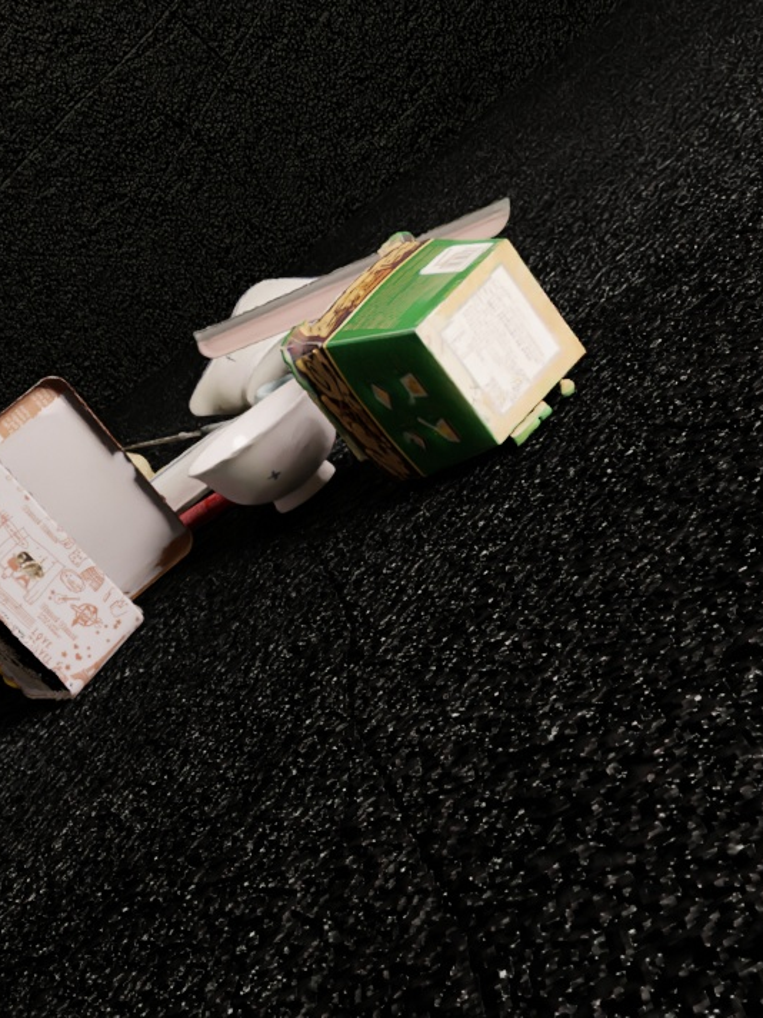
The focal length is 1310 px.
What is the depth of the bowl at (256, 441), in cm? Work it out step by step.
Edges: (193, 478), (307, 393)
Actual size ≈ 10.0 cm
Apparent size = √((307 − 193)² + (478 − 393)²) = 142 px
Depth = focal length × actual size / apparent size = 1310 × 10.0 / 142 = 92.3 cm
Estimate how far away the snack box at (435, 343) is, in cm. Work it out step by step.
Edges: (341, 437), (535, 279)
Actual size ≈ 13.8 cm
Apparent size = √((535 − 341)² + (437 − 279)²) = 250 px
Depth = focal length × actual size / apparent size = 1310 × 13.8 / 250 = 72.3 cm
